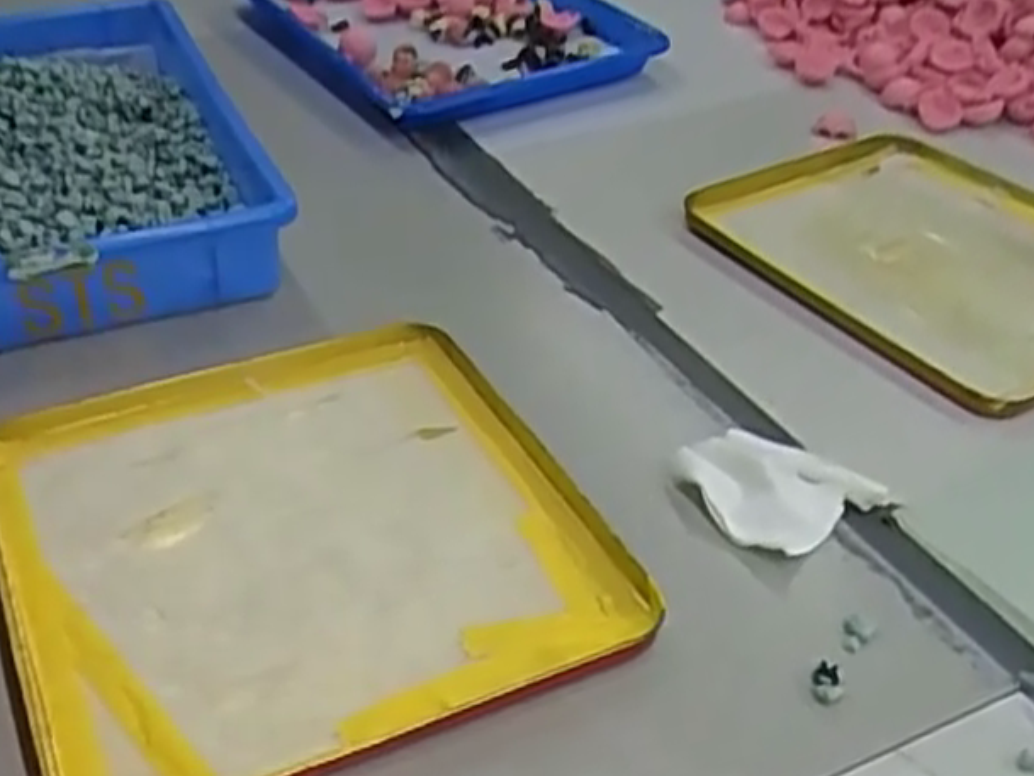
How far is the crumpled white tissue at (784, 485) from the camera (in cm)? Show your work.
Endpoints: (694, 443), (890, 506)
True size ≈ 9.3 cm
Size in the image = √((890 − 694)² + (506 − 443)²) = 206 px
Focal length ≈ 1190 px
Depth = focal length × true size / size in the image = 1190 × 9.3 / 206 = 53.7 cm
